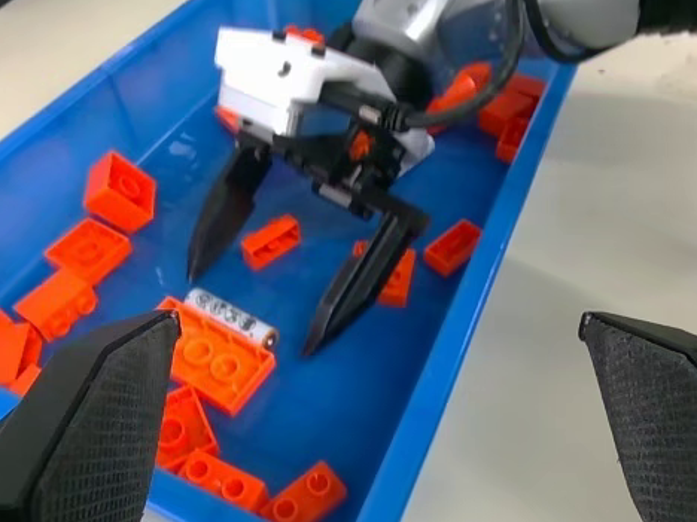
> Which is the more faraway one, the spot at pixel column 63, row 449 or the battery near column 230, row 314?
The battery near column 230, row 314.
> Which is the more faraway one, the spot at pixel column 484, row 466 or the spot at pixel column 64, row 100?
The spot at pixel column 64, row 100.
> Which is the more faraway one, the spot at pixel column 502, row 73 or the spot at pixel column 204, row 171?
The spot at pixel column 204, row 171.
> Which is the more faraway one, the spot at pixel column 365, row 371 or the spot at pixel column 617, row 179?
The spot at pixel column 617, row 179.
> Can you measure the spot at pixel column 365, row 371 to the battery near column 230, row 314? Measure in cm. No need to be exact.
6 cm.
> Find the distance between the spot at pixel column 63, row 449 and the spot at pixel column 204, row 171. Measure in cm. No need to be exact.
28 cm.
